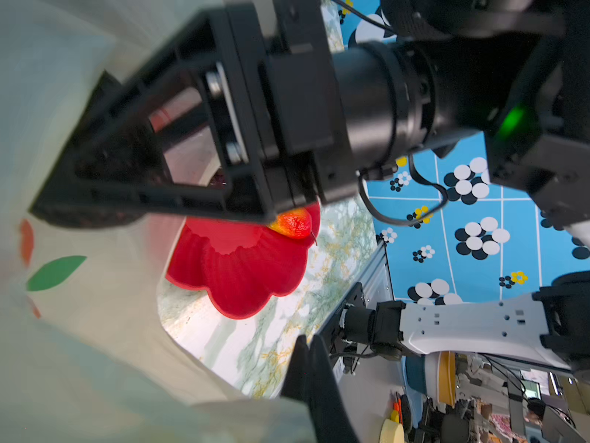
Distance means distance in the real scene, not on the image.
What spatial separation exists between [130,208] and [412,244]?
2.463 feet

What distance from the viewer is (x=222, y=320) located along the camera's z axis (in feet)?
1.00

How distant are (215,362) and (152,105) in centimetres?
28.2

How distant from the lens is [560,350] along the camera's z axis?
9.57 inches

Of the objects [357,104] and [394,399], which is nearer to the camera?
[357,104]

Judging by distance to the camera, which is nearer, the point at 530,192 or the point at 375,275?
the point at 530,192

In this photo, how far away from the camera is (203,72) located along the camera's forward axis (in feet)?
0.26

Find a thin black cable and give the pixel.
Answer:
(394, 222)

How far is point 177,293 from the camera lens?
0.26m

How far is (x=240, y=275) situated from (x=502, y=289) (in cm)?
68.1

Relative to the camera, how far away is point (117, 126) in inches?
3.28

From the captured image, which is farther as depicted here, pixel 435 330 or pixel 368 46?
pixel 435 330

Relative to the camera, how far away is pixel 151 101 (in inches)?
3.28

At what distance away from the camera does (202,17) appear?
0.239ft

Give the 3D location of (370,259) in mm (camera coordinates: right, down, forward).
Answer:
(210, 94, 676)

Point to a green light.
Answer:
(513, 119)

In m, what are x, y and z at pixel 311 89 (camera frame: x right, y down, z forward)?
(0.005, -0.037, 0.072)

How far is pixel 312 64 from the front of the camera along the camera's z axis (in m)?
0.07

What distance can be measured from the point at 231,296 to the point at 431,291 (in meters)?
0.67
